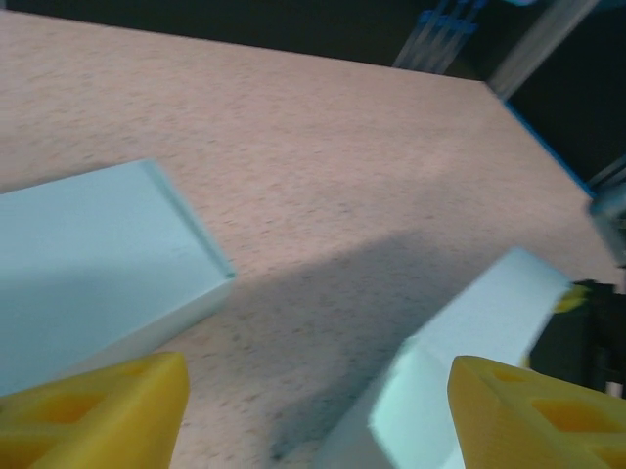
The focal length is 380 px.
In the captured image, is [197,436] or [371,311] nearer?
[197,436]

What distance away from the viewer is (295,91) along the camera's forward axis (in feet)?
1.480

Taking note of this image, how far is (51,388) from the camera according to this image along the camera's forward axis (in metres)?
0.070

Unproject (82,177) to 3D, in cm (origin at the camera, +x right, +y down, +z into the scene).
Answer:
(-13.6, -3.3, 22.2)

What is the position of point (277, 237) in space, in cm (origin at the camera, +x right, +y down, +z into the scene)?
(-2.9, 0.3, 31.0)

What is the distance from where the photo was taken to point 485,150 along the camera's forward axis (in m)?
0.565

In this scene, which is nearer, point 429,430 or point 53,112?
point 429,430

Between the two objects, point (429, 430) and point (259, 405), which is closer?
point (429, 430)

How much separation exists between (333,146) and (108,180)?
0.807ft

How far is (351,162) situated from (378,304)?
0.169m

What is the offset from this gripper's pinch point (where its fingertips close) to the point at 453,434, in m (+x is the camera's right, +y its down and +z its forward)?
(0.052, 0.042, 0.051)

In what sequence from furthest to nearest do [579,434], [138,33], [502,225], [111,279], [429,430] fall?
[502,225] > [138,33] > [111,279] > [429,430] > [579,434]

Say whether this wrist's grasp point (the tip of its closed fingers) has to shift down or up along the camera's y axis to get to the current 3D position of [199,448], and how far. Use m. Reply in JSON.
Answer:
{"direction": "down", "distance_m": 0.082}

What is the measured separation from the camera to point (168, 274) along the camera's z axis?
0.210 metres

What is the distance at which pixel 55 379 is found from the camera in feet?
0.541

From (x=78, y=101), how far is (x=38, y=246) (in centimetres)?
17.6

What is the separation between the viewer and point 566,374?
23.8 centimetres

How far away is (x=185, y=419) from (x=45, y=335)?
0.085 m

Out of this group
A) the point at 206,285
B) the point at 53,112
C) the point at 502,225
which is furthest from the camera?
the point at 502,225

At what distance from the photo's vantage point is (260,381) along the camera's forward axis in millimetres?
237

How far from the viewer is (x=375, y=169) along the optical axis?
1.387 ft

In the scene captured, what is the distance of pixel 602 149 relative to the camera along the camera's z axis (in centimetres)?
64.3

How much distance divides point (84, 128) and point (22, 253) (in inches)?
5.90

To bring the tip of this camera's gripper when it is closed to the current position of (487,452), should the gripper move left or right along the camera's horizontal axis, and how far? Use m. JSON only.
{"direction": "right", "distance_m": 0.033}

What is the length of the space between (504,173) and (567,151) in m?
0.242

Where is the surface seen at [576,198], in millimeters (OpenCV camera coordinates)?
(419, -56, 599)

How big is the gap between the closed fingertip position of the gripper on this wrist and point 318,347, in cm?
18.0
